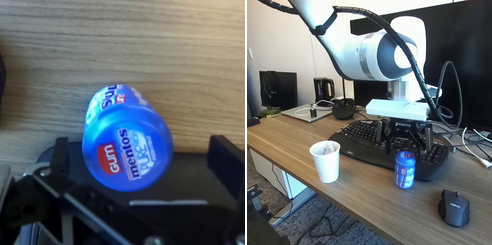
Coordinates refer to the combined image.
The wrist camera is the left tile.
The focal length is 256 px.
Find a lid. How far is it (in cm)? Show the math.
Location: (127, 151)
Opposite edges: (86, 162), (171, 138)
Apparent size = √((171 − 86)² + (162 − 138)²) = 88 px
True size ≈ 5.2 cm
Distance = focal length × true size ÷ apparent size = 256 × 5.2 ÷ 88 = 15.1 cm
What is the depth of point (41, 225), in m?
0.115
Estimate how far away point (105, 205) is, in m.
0.087
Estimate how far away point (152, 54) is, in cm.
23.2
